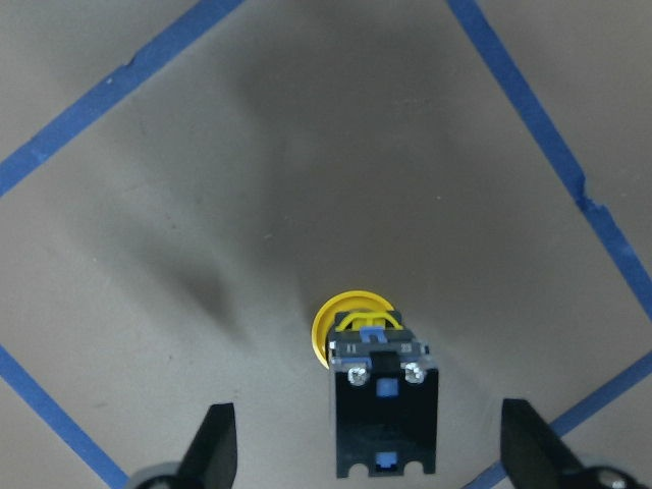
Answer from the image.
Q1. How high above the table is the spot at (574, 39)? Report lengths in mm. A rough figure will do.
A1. 0

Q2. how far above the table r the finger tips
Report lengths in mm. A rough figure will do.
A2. 50

